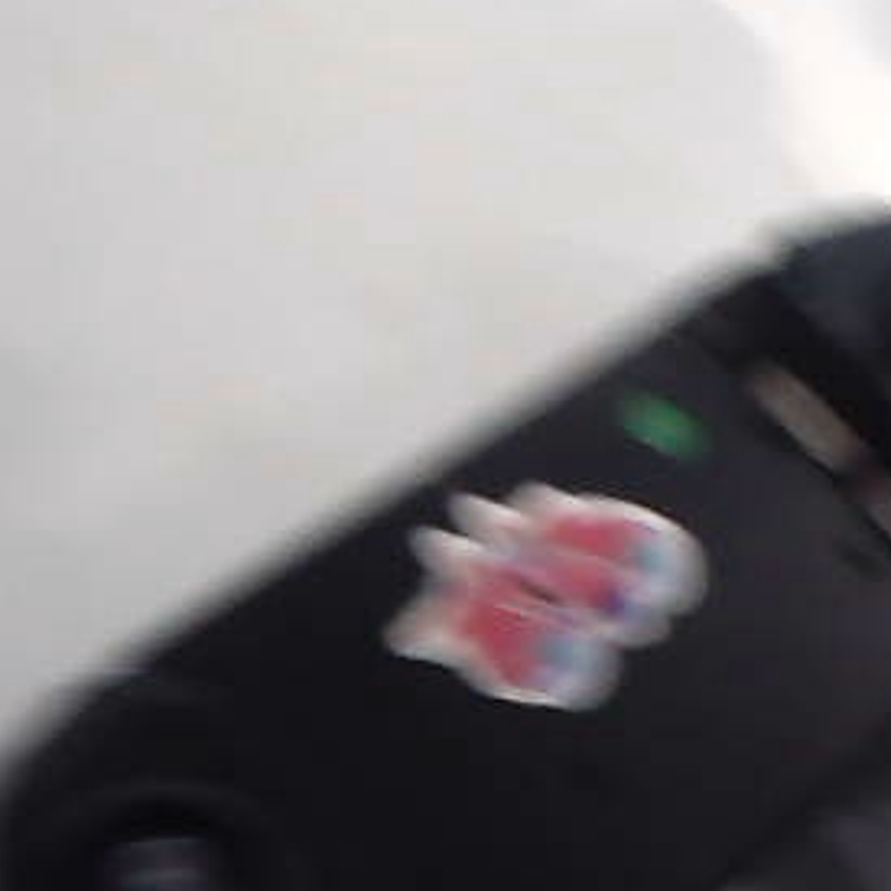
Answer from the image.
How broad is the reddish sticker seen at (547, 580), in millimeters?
42
